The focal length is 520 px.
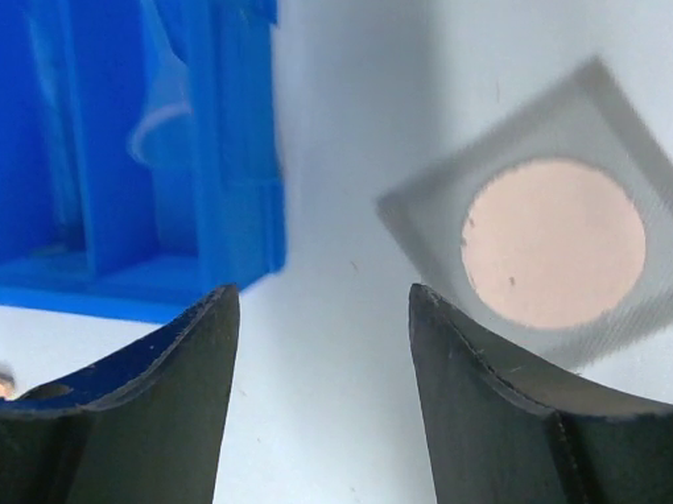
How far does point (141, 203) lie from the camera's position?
0.967 feet

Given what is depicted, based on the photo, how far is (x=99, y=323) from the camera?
0.357 metres

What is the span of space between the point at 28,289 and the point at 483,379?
0.254 metres

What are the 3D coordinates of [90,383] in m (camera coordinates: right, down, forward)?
(-0.038, 0.020, 0.079)

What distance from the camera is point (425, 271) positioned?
0.907 feet

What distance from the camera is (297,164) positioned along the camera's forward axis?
286 millimetres

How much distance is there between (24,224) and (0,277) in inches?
1.88

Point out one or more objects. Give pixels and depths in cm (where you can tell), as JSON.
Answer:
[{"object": "grey mesh", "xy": [558, 242]}, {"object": "desk", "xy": [334, 77], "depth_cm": 26.9}, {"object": "blue tray", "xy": [230, 91], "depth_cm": 21.3}]

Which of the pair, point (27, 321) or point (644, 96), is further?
point (27, 321)

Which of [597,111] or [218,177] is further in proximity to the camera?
[597,111]

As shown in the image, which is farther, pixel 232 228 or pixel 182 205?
pixel 182 205

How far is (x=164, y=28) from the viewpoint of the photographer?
0.286 meters

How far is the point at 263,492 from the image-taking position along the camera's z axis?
344mm

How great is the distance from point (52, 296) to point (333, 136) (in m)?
0.165

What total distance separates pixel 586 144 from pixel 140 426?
0.233m

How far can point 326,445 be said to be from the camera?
0.320 metres

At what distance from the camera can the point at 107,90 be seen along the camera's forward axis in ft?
0.875

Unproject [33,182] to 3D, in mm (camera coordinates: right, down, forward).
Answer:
(-191, -44, 319)
